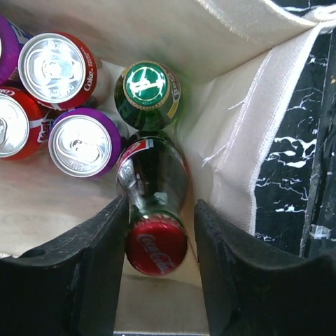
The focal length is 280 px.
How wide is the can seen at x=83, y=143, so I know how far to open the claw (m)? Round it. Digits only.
0.06
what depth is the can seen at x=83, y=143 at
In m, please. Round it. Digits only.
0.24
